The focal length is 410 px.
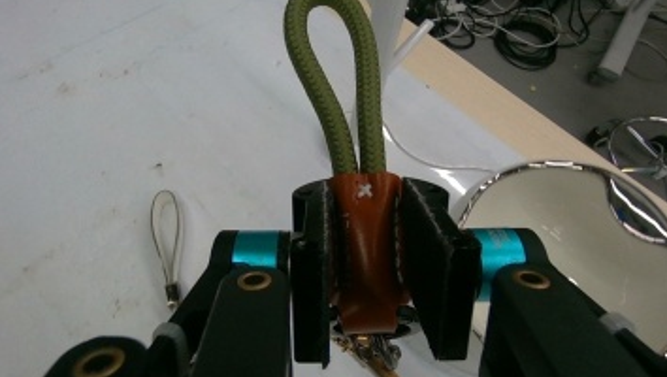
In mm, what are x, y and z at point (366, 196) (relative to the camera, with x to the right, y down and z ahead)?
(8, 2, 103)

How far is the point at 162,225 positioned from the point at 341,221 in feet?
0.797

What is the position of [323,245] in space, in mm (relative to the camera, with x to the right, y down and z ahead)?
(-2, 11, 77)

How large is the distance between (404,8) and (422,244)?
0.187 metres

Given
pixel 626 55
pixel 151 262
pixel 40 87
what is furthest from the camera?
pixel 626 55

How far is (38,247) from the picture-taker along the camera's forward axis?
11.42 inches

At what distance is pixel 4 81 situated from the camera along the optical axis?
363 millimetres

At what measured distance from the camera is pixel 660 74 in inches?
56.63

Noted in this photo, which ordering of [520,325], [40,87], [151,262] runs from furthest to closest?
[40,87]
[151,262]
[520,325]

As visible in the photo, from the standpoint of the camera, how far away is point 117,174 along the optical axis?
0.326 metres

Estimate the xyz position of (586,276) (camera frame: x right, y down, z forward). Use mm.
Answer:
(166, 58, 270)

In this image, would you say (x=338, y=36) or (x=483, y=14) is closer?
(x=338, y=36)

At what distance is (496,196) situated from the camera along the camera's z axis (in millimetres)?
260

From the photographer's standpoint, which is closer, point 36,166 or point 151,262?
point 151,262

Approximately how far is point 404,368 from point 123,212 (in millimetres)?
237

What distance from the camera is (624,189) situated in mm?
226

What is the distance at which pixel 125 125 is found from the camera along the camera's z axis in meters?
0.350

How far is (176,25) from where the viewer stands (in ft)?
1.370

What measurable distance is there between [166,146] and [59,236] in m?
0.106

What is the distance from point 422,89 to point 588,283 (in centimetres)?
22.6

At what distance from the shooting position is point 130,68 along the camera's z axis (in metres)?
0.383
